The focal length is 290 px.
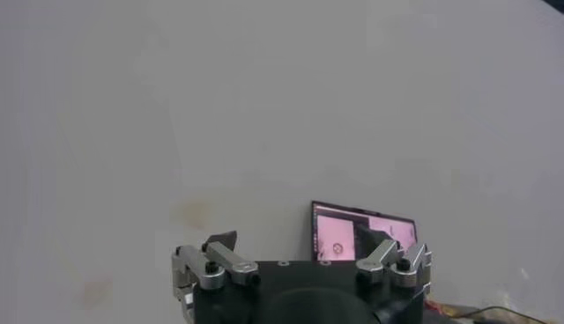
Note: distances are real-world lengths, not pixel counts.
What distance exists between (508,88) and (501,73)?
0.223 ft

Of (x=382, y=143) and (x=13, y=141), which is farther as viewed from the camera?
(x=382, y=143)

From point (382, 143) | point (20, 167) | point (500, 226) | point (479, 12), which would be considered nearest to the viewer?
point (20, 167)

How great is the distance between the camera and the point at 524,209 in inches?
43.37

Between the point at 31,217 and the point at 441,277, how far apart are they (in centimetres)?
106.9

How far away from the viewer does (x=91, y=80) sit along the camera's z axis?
611 millimetres

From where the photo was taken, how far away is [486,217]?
40.02 inches

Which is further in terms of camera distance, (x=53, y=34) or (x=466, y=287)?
(x=466, y=287)

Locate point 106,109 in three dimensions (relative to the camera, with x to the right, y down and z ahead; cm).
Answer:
(-38.1, -12.4, 61.5)

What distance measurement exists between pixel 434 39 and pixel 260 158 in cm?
80.9

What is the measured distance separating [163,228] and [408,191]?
0.703 m

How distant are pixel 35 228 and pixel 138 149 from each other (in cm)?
23.7

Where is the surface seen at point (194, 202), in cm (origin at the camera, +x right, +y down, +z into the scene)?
(-20.4, 8.1, 65.8)

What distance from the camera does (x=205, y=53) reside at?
28.08 inches

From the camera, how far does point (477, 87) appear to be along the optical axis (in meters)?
1.095

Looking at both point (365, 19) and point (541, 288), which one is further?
point (541, 288)

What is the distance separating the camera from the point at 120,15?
651 mm

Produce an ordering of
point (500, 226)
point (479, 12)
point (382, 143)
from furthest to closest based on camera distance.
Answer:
point (479, 12), point (500, 226), point (382, 143)

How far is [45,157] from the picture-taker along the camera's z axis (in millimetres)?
567

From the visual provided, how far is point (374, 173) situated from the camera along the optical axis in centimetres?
85.7

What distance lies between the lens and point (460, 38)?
1099mm

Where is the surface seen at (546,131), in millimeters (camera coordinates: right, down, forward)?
(1127, -154, 1234)

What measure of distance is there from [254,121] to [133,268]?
0.428 metres
